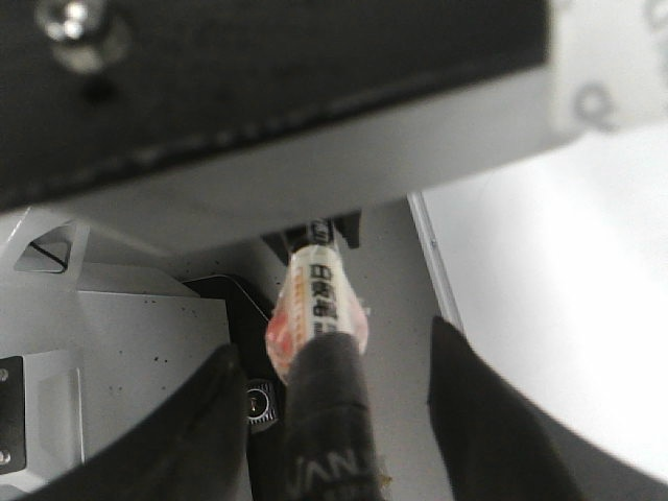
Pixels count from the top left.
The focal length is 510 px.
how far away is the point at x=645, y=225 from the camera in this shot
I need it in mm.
It's roughly 299 mm from the lens.
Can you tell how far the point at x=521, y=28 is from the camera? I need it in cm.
6.9 cm, roughly.
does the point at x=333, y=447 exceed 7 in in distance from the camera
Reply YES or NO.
NO.
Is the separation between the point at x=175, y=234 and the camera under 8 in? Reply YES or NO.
YES.
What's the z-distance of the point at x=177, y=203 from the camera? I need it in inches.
Its depth is about 3.2 in.
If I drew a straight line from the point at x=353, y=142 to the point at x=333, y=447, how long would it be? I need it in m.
About 0.054 m.
